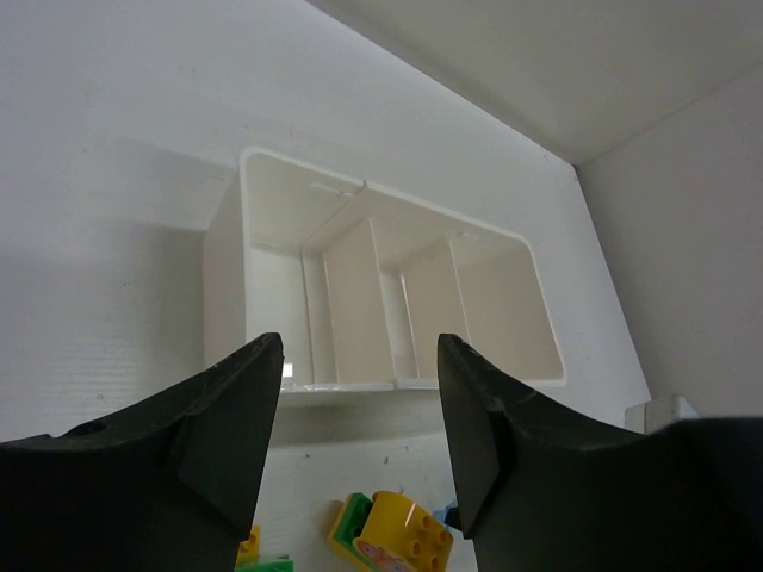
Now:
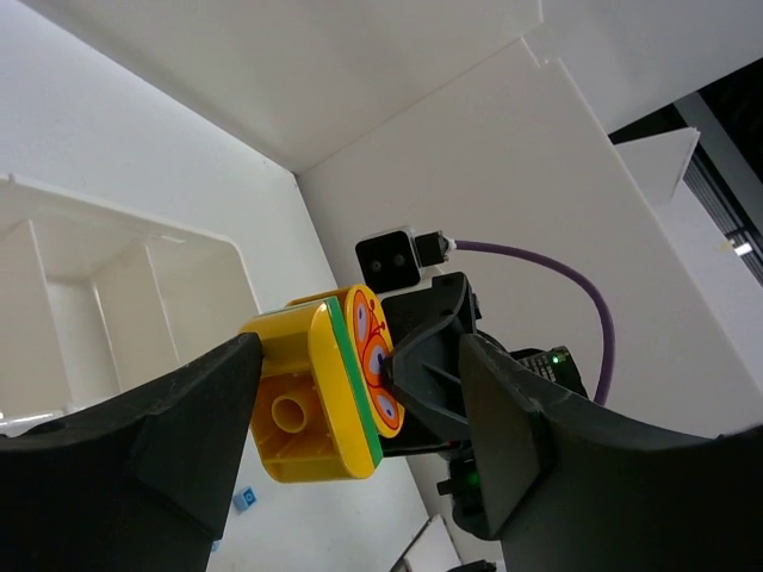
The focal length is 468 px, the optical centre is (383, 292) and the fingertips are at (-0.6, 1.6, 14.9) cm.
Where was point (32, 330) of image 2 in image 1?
[369, 312]
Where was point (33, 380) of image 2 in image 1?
[367, 354]
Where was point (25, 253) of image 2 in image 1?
[367, 246]
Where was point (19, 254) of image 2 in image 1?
[362, 247]
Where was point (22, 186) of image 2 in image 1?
[371, 190]
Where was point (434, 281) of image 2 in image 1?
out of view
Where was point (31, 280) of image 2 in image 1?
[369, 268]
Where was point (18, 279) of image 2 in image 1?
[361, 267]
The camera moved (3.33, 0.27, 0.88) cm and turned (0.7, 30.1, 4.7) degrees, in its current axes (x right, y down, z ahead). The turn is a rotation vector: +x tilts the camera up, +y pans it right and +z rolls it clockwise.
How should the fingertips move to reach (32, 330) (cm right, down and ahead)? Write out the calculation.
In image 1: (369, 312)
Lens distortion: too large to triangulate
Depth by eye ≈ 27.5 cm
Right of the camera ≈ -20.9 cm
Down from the camera ≈ 2.3 cm
Offset = (right, down, depth) - fingertips = (-20.9, 2.3, 27.5) - (-0.6, 1.6, 14.9) = (-20.3, 0.7, 12.6) cm
Would the fingertips close on that exact spot? no
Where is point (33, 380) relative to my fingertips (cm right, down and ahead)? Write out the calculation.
In image 1: (367, 354)
Lens distortion: too large to triangulate
Depth by eye ≈ 27.1 cm
Right of the camera ≈ -20.6 cm
Down from the camera ≈ 5.2 cm
Offset = (right, down, depth) - fingertips = (-20.6, 5.2, 27.1) - (-0.6, 1.6, 14.9) = (-20.0, 3.6, 12.2) cm
Would the fingertips close on that exact spot? no
